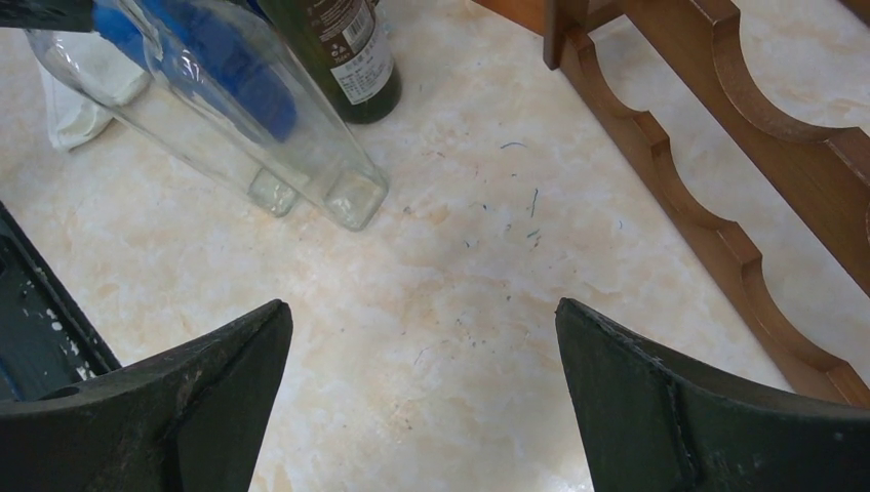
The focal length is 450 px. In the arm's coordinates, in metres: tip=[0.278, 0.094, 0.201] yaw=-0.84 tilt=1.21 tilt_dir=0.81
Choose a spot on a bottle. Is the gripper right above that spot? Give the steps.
Bottle: at (330, 30)
Spot straight below the gripper: (476, 360)
Gap right in the picture ≈ -0.082 m
Gap up in the picture ≈ 0.205 m
Picture right, in the arm's axes = (cos(yaw), sin(yaw)) = (cos(-0.84), sin(-0.84)) = (0.667, -0.745)
Picture up, in the arm's axes = (-sin(yaw), cos(yaw)) = (0.745, 0.667)
Move = gap right * picture right + gap up * picture up = -0.082 * (0.667, -0.745) + 0.205 * (0.745, 0.667) = (0.098, 0.198) m
Target = tip + move = (0.278, 0.094) + (0.098, 0.198) = (0.376, 0.292) m
Distance to move = sqrt(0.098^2 + 0.198^2) = 0.221 m
Lined up (within 0.02 m)? 0.221 >= 0.02, so no
